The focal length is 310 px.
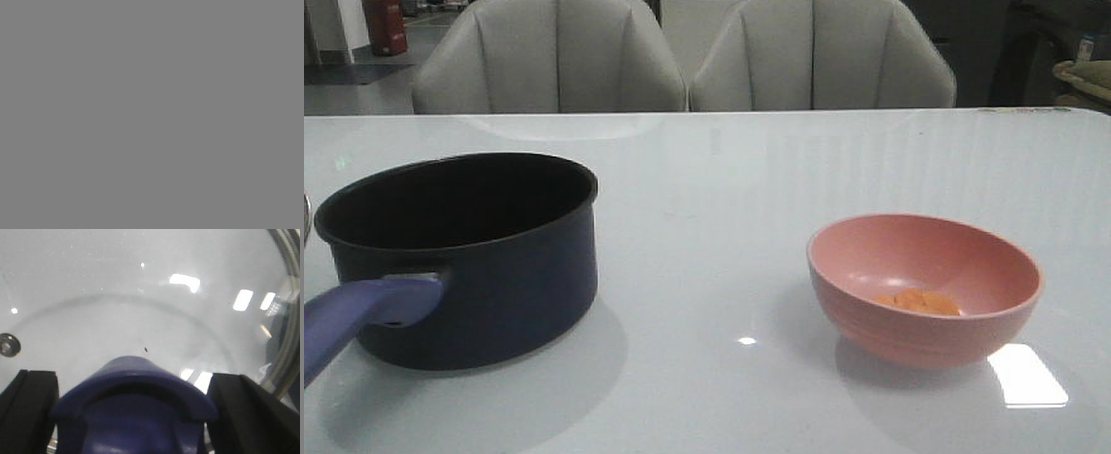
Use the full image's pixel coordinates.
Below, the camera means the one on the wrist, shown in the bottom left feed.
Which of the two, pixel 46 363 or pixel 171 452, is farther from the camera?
pixel 46 363

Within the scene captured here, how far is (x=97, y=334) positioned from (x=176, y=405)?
0.121 m

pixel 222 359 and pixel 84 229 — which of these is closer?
pixel 84 229

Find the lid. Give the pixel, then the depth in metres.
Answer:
[118,287], 0.204 metres

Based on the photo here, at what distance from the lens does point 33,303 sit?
0.198 meters

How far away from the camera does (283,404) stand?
9.2cm

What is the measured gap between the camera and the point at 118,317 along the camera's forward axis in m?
0.208

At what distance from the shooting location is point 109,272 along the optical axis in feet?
0.660

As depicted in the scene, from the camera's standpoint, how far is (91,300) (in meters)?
0.203

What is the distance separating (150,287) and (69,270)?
0.054 meters

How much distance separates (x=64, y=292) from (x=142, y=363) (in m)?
0.106

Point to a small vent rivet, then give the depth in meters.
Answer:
[6,344], 0.201 meters

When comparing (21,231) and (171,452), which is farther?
(21,231)

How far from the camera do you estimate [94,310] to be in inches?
8.07

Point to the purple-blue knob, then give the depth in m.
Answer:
(134, 423), 0.101 m

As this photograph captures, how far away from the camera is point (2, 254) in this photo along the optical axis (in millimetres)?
189

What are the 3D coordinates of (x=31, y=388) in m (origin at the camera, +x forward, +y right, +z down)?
(0.095, -0.036, 0.014)

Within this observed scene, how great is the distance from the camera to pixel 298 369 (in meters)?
0.214

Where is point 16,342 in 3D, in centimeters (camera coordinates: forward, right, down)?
(20.2, -8.7, 0.0)
